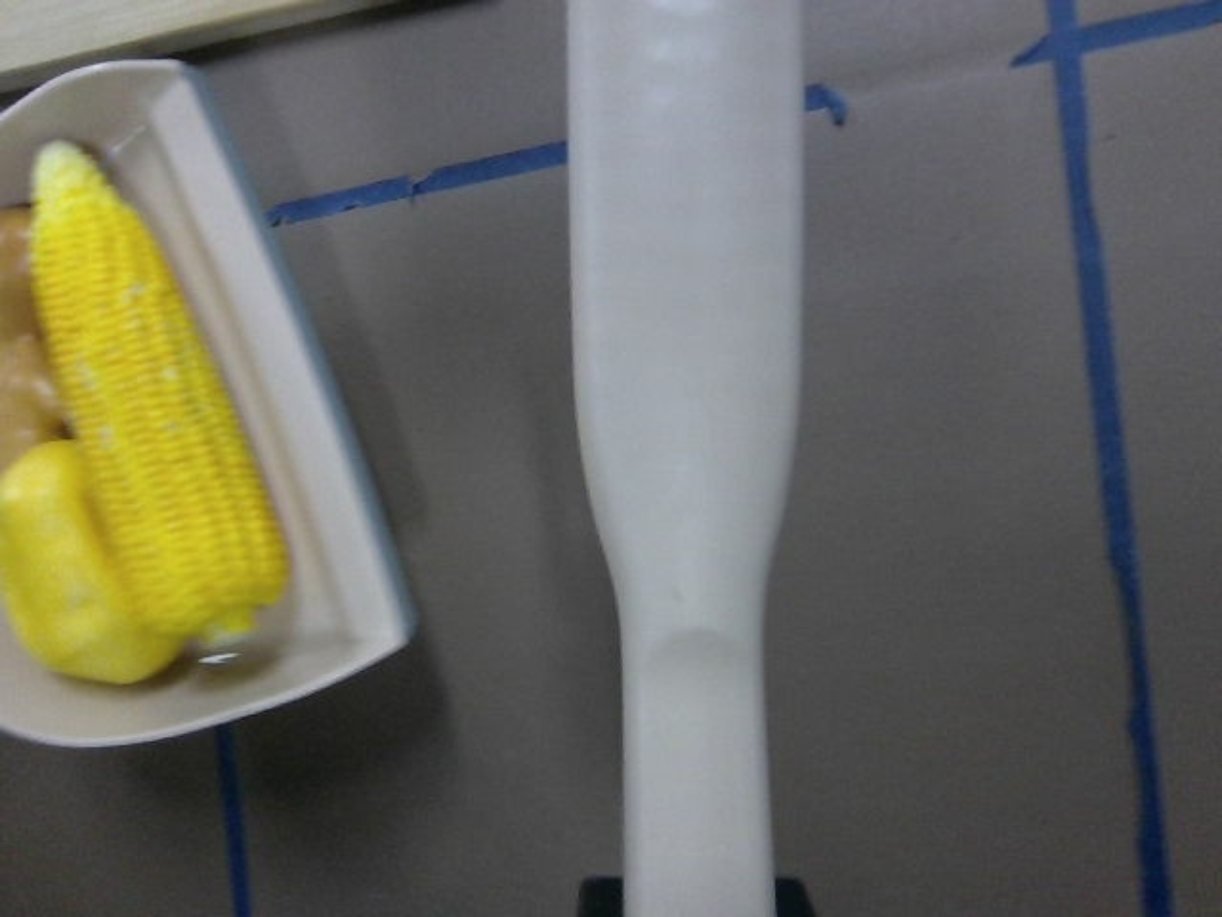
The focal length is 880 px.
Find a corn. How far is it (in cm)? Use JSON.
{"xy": [176, 488], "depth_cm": 32.6}
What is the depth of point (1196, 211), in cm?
32.5
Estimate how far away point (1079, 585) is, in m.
0.338
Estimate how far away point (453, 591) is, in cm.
39.4
